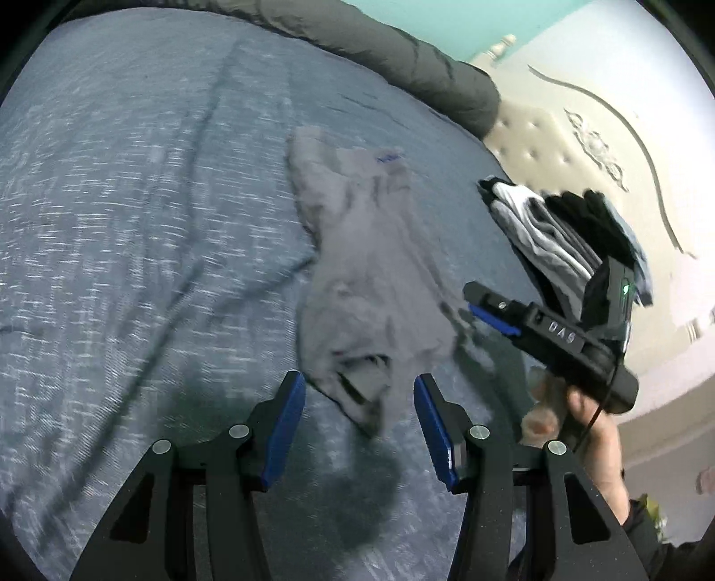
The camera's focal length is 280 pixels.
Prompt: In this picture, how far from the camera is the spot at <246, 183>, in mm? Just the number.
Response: 182

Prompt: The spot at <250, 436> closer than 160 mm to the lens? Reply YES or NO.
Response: YES

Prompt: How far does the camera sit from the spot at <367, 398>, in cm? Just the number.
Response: 16.9

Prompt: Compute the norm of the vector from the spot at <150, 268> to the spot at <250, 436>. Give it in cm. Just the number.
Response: 11.4

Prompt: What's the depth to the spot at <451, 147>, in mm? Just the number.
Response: 626

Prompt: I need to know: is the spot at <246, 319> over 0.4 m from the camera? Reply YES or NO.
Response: NO

